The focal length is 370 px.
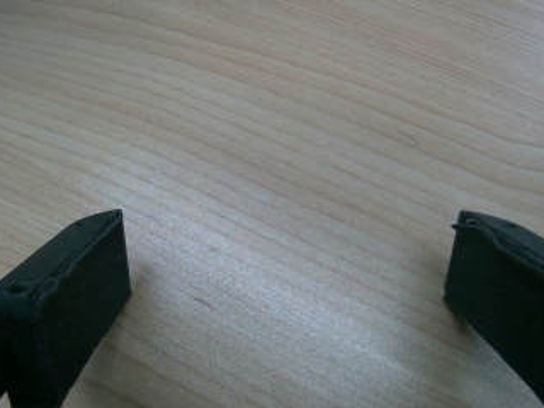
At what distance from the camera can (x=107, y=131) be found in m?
0.122

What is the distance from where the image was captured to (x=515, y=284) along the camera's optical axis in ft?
0.215

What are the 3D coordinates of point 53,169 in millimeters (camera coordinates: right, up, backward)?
(-70, 11, -115)

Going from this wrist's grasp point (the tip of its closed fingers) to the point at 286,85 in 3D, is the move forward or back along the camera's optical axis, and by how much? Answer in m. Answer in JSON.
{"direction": "forward", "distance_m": 0.021}

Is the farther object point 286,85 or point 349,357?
point 286,85

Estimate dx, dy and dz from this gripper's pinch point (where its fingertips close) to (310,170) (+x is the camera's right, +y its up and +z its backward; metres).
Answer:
(0.009, 0.017, -0.005)

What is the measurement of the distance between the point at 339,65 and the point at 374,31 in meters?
0.025

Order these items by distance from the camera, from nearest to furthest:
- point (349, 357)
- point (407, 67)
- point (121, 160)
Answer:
1. point (349, 357)
2. point (121, 160)
3. point (407, 67)

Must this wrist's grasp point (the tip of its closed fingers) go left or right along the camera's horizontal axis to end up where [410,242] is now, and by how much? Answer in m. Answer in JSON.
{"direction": "right", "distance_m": 0.036}

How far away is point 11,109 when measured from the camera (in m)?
0.125

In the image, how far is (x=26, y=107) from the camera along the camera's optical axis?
12.6cm

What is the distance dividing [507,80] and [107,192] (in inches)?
5.70

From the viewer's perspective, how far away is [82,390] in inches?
3.42

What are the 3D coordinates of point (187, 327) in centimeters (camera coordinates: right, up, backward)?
(-2.2, -3.2, -9.5)

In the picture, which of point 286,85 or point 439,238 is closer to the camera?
point 439,238

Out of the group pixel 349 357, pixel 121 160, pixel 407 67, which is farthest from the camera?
pixel 407 67

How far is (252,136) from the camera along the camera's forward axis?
4.83 inches

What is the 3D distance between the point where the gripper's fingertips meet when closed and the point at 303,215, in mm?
7

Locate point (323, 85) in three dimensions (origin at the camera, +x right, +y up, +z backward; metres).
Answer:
(0.019, 0.043, -0.134)

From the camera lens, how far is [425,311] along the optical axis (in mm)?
99

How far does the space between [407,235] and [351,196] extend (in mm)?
20

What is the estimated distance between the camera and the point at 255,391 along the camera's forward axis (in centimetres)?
8.8

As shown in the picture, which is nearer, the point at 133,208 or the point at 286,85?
the point at 133,208

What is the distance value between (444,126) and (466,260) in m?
0.064

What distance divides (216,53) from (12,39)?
0.082 m

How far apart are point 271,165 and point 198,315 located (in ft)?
0.166

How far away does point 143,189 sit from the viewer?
0.368 ft
